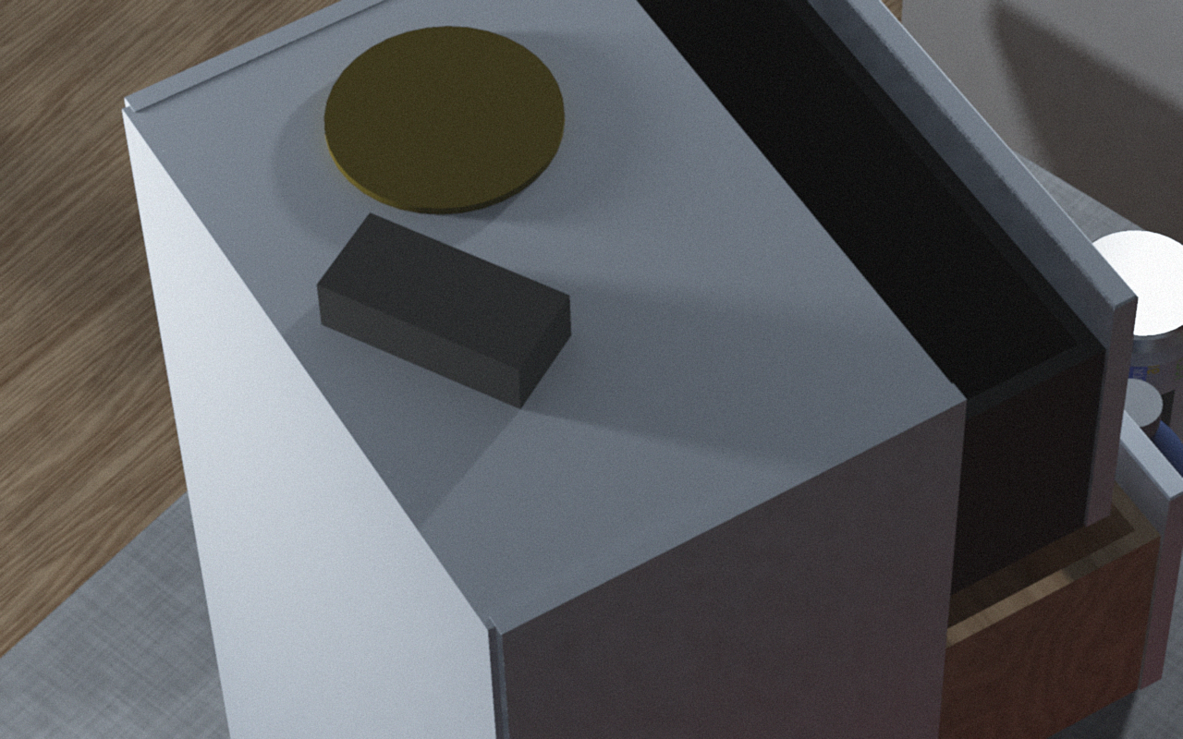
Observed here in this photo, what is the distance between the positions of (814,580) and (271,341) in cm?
23.6

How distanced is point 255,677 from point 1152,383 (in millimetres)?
490

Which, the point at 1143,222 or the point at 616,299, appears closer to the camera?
the point at 616,299

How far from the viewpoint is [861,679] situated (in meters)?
1.71

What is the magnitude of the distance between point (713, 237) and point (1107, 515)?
23.5cm

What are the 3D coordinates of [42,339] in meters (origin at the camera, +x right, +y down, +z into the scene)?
(-0.431, -0.024, 3.221)

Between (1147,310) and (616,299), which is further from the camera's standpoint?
(1147,310)

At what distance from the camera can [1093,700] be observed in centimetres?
188.0

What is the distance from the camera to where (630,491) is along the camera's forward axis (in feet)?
5.14

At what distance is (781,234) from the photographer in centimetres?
164.1

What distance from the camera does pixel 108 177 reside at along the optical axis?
3.32 m

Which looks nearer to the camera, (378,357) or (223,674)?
(378,357)

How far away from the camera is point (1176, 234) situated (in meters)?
2.57

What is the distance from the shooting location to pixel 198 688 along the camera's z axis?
211.5cm

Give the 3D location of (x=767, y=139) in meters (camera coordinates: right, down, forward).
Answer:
(0.080, -0.105, 1.861)

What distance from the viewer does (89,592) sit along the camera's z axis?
215.3cm

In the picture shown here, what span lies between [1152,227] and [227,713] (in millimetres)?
801
